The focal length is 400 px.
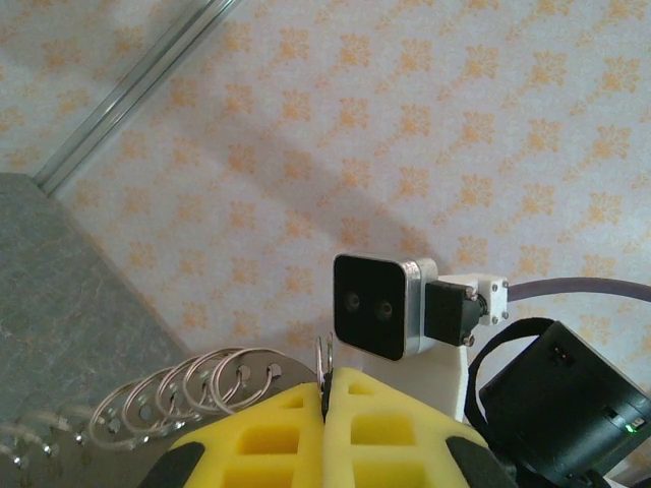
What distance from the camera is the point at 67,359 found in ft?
1.575

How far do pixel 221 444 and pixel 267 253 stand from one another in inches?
24.16

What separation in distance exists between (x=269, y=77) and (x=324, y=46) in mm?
99

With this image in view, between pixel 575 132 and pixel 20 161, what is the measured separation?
845 mm

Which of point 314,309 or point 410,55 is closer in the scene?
point 410,55

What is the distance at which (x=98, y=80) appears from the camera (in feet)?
1.951

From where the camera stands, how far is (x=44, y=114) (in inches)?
22.64

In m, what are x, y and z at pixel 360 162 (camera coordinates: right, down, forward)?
(0.063, -0.131, 0.633)

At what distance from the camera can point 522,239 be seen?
2.026 ft

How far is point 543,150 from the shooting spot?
23.39 inches

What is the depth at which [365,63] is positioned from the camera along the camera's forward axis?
61.1 cm

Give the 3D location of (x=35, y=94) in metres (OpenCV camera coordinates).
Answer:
(-0.384, -0.203, 0.532)

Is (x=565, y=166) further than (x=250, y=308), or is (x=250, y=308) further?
(x=250, y=308)

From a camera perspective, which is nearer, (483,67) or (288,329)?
(483,67)

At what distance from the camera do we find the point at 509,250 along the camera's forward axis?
622mm

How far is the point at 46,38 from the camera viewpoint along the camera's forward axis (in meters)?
0.478

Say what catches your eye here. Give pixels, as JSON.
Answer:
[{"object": "keyring", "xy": [329, 365]}]

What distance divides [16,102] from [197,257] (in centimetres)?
32.8
